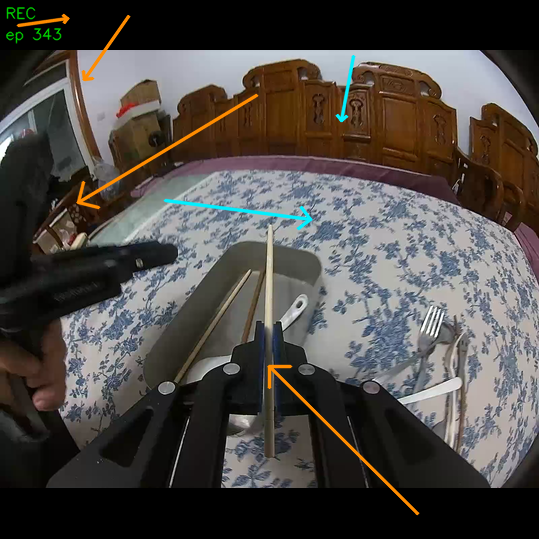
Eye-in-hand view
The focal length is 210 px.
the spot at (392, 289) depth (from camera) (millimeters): 244
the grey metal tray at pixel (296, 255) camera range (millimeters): 247
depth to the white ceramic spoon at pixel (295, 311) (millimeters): 232
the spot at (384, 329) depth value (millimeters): 210
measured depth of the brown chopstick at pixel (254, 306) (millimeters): 259
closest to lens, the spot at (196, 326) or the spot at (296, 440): spot at (296, 440)
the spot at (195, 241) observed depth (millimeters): 386
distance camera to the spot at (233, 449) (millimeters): 147
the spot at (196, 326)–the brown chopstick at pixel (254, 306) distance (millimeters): 77
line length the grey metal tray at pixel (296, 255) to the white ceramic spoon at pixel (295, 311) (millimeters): 66
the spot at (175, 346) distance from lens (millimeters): 204
